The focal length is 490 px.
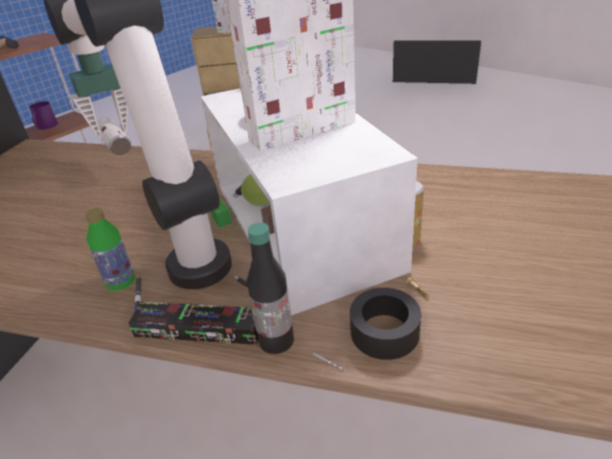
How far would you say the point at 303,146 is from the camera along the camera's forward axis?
0.858 metres

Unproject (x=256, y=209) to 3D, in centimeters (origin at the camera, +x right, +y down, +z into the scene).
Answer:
(-11.4, -4.6, 112.6)

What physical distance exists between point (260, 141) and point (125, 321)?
40.3 centimetres

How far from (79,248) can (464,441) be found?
108.0 centimetres

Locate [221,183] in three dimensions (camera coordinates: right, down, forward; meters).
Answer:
(-0.208, -0.114, 1.214)

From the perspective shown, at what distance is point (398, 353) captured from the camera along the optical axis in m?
0.767

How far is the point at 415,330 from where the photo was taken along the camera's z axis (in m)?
0.759

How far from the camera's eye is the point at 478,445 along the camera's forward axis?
129.8 centimetres

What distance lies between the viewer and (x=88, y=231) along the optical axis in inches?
35.24

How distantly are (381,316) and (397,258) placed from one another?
0.382ft

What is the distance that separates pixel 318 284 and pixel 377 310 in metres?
0.112

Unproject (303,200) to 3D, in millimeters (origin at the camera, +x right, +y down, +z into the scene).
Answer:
(-4, -44, 746)

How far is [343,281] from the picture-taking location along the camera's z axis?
0.874m

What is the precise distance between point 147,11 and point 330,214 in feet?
1.371

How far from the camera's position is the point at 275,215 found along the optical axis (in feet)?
2.428

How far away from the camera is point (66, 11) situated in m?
0.965

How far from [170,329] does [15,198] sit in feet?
2.424

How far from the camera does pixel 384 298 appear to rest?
826 millimetres
